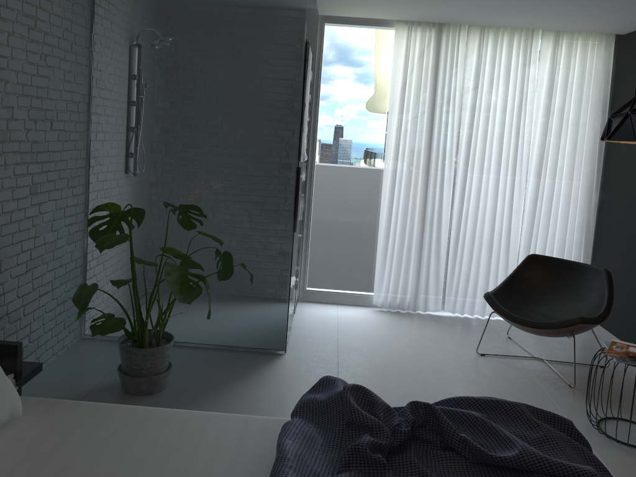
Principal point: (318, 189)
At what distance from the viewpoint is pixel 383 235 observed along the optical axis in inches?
189

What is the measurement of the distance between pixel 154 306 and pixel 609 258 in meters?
3.55

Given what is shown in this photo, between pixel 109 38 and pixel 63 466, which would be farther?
pixel 109 38

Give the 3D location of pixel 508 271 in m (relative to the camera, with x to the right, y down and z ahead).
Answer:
(1.65, 0.71, 4.77)

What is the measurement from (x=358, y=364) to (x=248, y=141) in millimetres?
1644

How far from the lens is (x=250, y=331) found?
3.72 meters

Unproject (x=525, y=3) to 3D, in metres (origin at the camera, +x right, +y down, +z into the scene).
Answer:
(1.41, -1.26, 3.73)

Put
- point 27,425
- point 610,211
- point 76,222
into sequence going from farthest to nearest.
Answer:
point 610,211 > point 76,222 > point 27,425

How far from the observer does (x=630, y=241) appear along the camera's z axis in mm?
4152

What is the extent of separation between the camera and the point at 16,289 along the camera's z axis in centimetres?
292

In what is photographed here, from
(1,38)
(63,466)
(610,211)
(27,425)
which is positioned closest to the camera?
(63,466)

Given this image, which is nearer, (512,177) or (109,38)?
(109,38)

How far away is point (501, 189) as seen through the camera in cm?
473

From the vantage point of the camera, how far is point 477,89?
4.57m

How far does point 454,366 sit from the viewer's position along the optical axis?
3715mm

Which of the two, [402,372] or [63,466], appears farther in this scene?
[402,372]

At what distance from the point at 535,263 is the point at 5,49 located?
379 centimetres

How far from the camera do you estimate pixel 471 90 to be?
466cm

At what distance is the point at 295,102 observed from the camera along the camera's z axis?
357 centimetres

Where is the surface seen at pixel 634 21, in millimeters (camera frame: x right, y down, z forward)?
(2313, -1229, 4010)

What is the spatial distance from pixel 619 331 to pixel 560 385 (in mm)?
1021

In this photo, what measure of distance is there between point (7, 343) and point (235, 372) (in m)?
1.33

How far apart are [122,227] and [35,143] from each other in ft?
2.11
